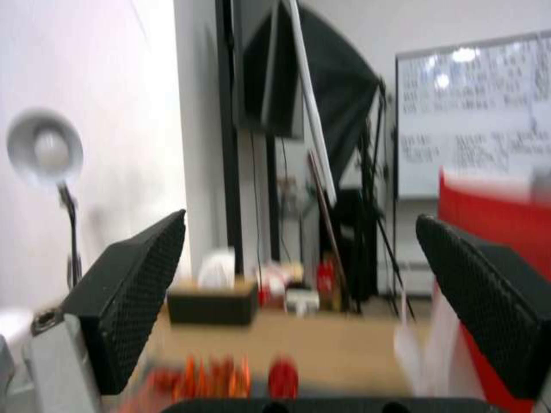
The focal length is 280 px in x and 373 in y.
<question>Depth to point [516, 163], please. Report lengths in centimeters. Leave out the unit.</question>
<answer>220.3</answer>
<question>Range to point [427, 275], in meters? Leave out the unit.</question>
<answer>2.592</answer>
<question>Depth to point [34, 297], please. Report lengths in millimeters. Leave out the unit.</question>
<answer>1039</answer>
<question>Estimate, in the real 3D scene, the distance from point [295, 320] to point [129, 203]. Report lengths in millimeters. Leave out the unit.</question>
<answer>589</answer>
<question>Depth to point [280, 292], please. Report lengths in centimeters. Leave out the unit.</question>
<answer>123.1</answer>
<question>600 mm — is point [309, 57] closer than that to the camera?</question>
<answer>No</answer>
